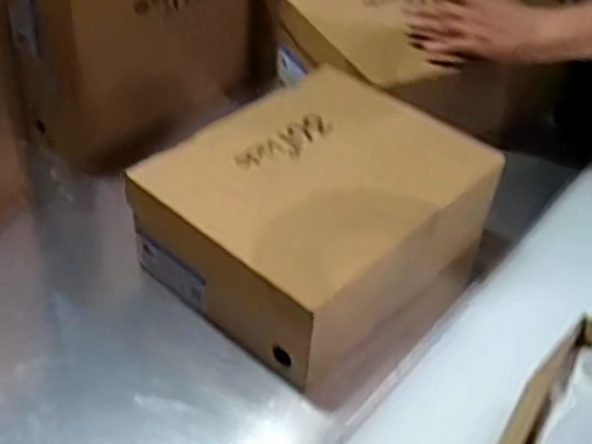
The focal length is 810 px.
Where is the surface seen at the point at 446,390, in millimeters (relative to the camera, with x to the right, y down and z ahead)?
(142, 159, 773)

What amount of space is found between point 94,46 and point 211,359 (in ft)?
1.17

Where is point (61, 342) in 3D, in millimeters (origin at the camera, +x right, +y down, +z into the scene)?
(-234, 120, 796)

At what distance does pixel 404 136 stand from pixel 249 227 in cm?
21.0

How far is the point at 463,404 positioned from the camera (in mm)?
758

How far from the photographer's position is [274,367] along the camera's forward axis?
770 millimetres

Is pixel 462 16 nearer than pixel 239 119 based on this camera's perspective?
No

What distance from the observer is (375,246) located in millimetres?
757

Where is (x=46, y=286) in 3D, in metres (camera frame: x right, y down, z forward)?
(-0.266, 0.069, 0.854)

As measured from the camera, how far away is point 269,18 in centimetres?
112.7

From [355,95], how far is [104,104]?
0.927 ft

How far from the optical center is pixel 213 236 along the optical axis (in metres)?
0.76

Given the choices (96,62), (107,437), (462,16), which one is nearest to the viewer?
(107,437)

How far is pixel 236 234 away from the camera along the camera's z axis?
76.2cm

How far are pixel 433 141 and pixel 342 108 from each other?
11.0 centimetres

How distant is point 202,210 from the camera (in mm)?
777

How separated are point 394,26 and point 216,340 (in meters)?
0.47

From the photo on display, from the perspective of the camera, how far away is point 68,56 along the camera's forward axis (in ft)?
2.87

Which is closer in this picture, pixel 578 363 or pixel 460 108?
pixel 578 363

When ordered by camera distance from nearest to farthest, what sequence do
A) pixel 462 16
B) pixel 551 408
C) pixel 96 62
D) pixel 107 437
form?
1. pixel 551 408
2. pixel 107 437
3. pixel 96 62
4. pixel 462 16

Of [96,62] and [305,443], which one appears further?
[96,62]

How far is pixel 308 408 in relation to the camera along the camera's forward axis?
76.4cm

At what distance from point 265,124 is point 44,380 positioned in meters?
0.35
